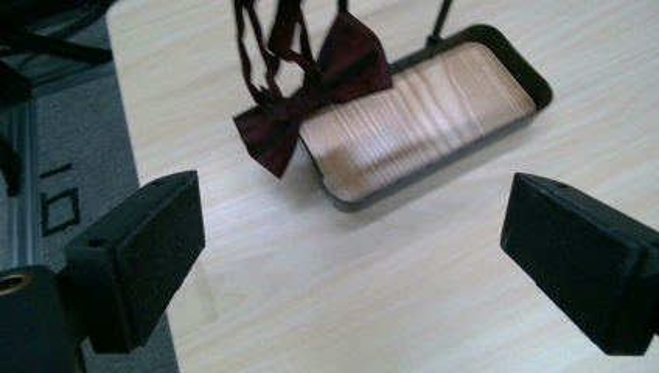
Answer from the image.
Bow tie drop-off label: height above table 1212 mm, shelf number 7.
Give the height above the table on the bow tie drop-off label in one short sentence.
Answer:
The height above the table is 1212 mm.
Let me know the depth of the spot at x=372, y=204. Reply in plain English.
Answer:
Close to 271 mm.
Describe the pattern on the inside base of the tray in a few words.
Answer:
Striped wood grain
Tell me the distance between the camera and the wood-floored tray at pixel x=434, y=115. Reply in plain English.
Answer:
The camera is 293 mm from the wood-floored tray at pixel x=434, y=115.
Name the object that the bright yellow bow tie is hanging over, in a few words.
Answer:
Bow tie is dark red; over the tray
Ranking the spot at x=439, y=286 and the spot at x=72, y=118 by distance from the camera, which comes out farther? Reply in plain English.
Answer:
It's the spot at x=72, y=118.
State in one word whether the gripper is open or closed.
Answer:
Open
